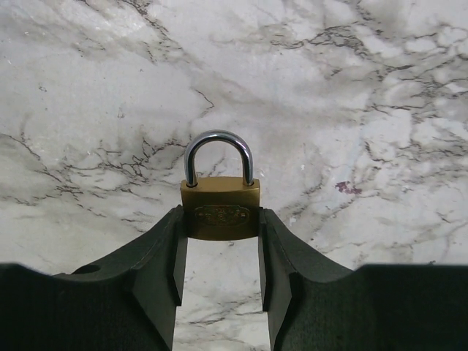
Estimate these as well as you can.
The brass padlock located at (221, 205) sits 14 cm from the camera.
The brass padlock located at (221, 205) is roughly 4 cm across.
